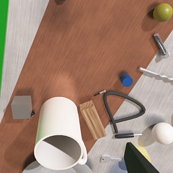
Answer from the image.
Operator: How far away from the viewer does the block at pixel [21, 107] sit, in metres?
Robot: 0.346
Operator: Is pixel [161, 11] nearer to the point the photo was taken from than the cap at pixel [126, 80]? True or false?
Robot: true
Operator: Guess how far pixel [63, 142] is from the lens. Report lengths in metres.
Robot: 0.370
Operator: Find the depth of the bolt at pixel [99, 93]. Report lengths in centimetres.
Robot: 38.3
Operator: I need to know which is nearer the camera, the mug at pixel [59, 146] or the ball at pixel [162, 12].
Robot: ball
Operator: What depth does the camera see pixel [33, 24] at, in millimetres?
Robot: 316
